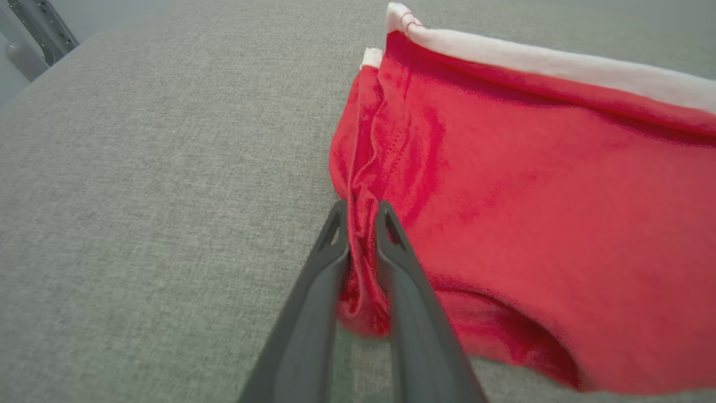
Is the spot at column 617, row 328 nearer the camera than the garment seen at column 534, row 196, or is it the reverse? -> spot at column 617, row 328
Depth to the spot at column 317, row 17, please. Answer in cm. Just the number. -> 22.2
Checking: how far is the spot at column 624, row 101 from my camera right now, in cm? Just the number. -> 13.5
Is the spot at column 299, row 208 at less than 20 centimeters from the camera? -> Yes.
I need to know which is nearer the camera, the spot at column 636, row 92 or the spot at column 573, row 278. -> spot at column 573, row 278
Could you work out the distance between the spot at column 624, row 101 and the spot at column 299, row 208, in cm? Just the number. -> 16.3
